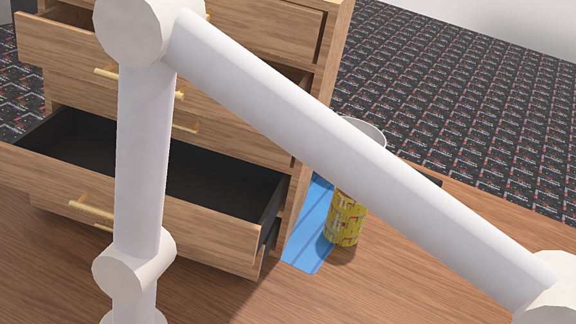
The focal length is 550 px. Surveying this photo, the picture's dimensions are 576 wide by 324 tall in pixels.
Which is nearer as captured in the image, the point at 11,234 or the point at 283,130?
the point at 283,130

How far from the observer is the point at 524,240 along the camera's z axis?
4.017ft

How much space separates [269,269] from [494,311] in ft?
1.403

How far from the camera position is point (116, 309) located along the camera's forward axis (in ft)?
2.491

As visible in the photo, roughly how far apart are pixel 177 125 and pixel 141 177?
0.276 metres

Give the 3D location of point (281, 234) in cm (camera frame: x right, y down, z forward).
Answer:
(-1.1, 13.2, 100.3)

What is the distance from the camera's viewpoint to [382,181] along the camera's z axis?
51.3 centimetres

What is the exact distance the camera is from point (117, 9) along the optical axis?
19.93 inches

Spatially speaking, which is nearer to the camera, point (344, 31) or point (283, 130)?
point (283, 130)

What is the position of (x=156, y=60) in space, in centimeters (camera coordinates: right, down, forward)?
(-12.6, -9.7, 52.3)

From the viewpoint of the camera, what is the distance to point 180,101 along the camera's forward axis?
81.8 centimetres

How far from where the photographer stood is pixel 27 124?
2662 mm

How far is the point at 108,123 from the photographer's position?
1.042 meters

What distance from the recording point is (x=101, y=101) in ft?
3.106

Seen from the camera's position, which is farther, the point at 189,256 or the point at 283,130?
the point at 189,256

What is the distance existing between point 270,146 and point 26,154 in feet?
1.252

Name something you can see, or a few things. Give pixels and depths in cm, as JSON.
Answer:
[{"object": "jar", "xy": [344, 220], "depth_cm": 105.2}]

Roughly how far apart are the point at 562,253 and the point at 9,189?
0.964m
